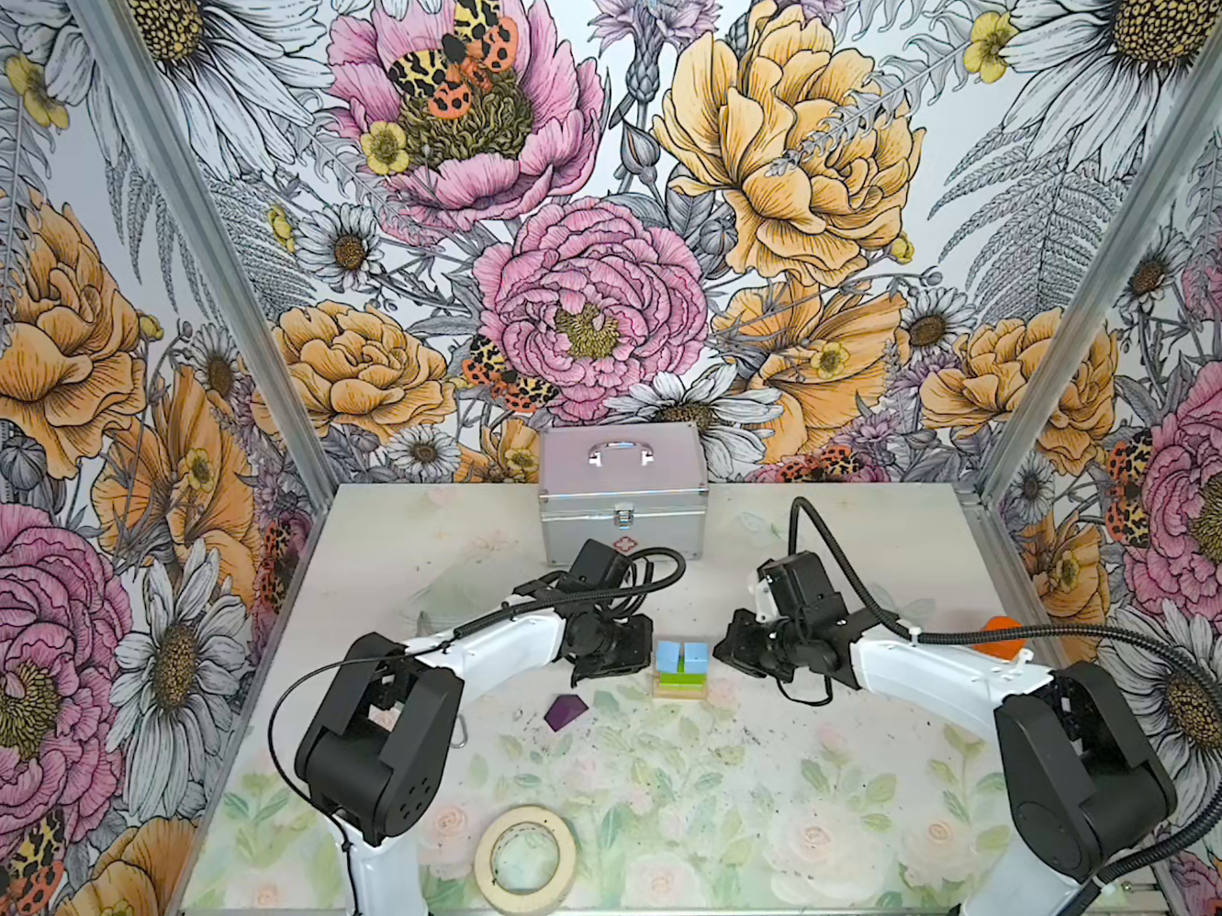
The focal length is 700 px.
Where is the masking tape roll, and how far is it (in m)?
(511, 902), 0.783 m
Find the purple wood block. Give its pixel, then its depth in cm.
(567, 707), 95.1 cm
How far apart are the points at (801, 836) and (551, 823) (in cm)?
30.7
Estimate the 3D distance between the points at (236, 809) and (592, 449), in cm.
66.1
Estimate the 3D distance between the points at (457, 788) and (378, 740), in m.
0.413
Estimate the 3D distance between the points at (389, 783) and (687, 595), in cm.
65.7
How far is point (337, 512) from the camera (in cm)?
116.9
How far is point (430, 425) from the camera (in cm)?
116.1
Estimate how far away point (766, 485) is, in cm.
128.2
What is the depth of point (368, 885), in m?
0.567
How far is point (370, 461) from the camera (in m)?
1.218
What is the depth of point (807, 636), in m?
0.739
